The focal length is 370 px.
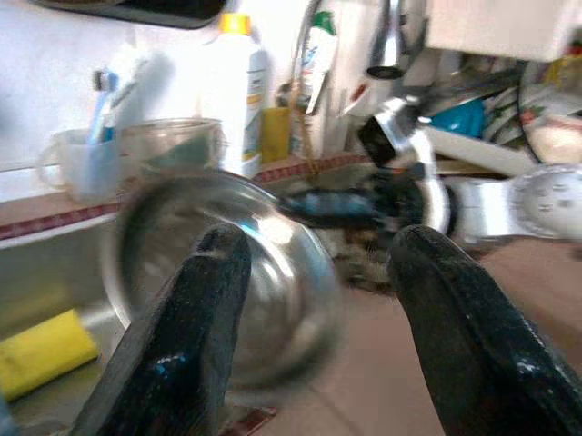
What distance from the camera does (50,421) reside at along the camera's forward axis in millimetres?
369

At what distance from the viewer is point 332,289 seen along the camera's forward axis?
0.244 m

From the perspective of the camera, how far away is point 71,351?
1.362 ft

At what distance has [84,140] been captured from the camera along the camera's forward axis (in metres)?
0.431

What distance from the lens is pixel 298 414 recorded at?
23.4 cm

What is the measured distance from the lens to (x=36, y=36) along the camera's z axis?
1.317ft

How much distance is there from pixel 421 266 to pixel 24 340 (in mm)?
478

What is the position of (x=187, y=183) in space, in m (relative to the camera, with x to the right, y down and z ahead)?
(-0.069, -0.022, 0.242)

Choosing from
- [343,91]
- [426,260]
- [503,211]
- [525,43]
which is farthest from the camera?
[343,91]

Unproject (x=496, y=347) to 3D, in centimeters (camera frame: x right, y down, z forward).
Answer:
(3.3, 2.1, 5.9)

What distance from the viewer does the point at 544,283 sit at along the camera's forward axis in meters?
0.412

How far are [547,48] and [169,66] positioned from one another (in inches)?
21.41

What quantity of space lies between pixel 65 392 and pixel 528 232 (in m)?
0.479

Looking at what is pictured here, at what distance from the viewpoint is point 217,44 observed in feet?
1.569

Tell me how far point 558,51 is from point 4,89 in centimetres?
72.0

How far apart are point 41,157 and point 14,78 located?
92 millimetres

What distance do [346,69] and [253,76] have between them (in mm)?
252

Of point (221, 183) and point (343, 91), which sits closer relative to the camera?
point (221, 183)

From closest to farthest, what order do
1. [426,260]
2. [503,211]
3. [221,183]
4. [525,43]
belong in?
1. [426,260]
2. [221,183]
3. [503,211]
4. [525,43]

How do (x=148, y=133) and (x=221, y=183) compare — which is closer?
(x=221, y=183)

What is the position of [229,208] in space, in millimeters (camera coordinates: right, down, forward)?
(-45, -6, 260)

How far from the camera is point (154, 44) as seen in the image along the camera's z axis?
0.486 m

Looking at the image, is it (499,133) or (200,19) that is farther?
(499,133)
